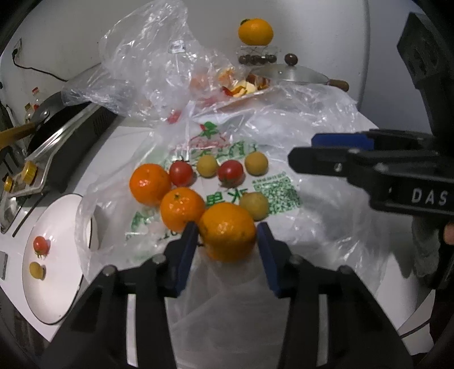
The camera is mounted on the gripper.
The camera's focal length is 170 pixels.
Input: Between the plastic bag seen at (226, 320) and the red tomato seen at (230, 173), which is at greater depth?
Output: the red tomato
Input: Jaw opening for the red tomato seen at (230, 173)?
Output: around 1.1 inches
